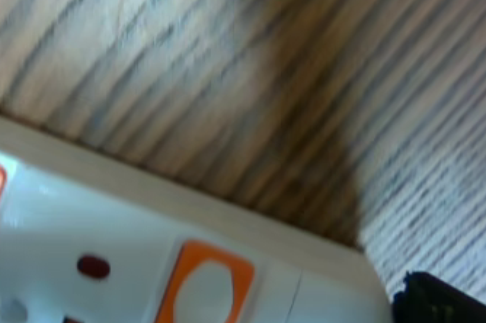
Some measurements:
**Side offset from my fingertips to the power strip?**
Left 1.0 cm.

